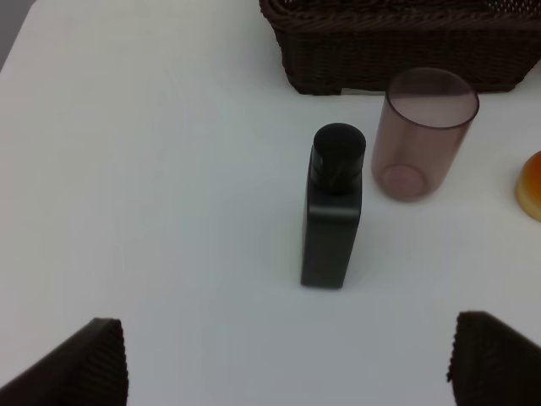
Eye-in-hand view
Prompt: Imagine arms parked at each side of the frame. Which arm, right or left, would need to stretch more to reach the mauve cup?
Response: left

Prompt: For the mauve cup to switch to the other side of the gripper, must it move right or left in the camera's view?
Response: left

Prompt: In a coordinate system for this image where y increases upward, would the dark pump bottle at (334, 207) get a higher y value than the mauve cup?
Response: no

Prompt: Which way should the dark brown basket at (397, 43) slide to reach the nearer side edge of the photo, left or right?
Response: right

